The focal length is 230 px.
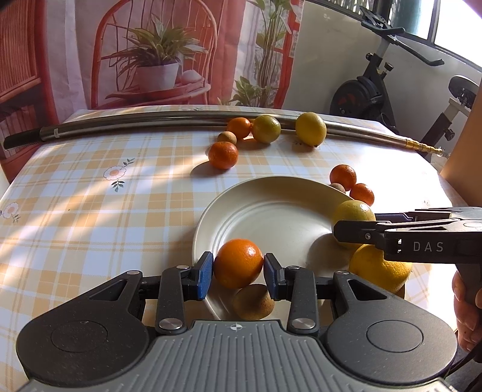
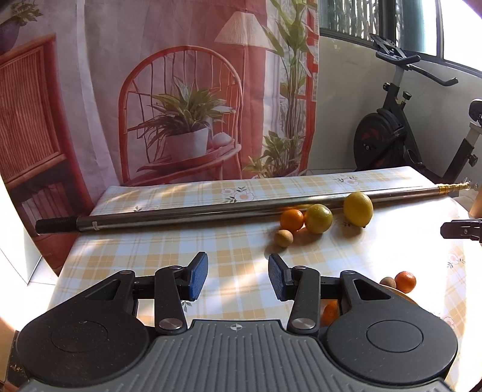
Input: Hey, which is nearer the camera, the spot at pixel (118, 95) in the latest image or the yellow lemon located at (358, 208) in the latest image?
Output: The yellow lemon located at (358, 208) in the latest image is nearer.
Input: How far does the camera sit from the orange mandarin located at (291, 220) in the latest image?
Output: Close to 343 mm.
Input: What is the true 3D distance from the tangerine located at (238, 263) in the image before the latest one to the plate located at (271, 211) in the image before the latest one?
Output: About 103 mm, straight-line.
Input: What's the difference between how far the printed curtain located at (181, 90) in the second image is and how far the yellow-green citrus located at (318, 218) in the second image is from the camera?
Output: That's about 207 mm.
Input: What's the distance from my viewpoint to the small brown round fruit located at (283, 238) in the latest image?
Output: The camera is 318 mm from the small brown round fruit located at (283, 238) in the latest image.
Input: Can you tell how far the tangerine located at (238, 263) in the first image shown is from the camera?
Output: Approximately 139 mm.
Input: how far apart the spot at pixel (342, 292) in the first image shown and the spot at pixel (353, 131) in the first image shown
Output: approx 449 mm
